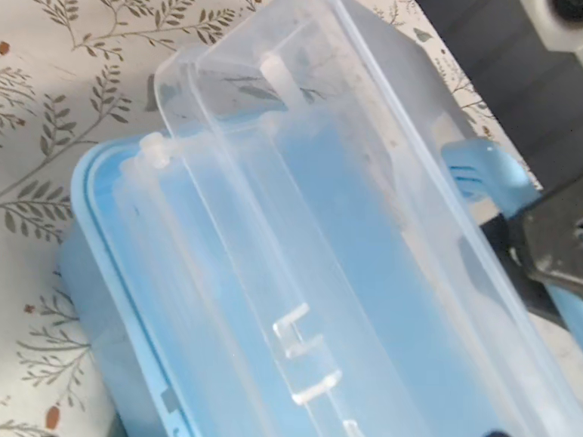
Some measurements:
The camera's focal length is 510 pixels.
Prompt: What's the distance between the spot at 87,329 and the spot at 566,315, in cm? Reply in plain English.
Response: The spot at 87,329 and the spot at 566,315 sit about 19.1cm from each other.

Prompt: In terms of distance to the camera, which is greater: the spot at 16,87 or the spot at 549,311? Reply in plain English.
Response: In this photo, of the spot at 16,87 and the spot at 549,311, the more distant one is the spot at 16,87.

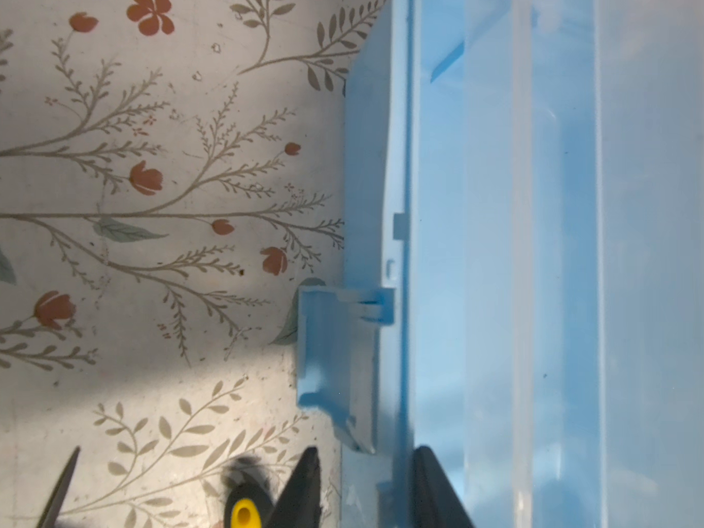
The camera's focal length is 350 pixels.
Prompt: What's the distance between the spot at 330,232 and the spot at 407,108, in cm? Reply in plain English.
Response: The spot at 330,232 and the spot at 407,108 sit about 7.9cm from each other.

Prompt: In terms of distance to the camera, which is greater: the spot at 407,108 or the spot at 330,232? Reply in plain English.
Response: In this photo, of the spot at 407,108 and the spot at 330,232, the more distant one is the spot at 330,232.

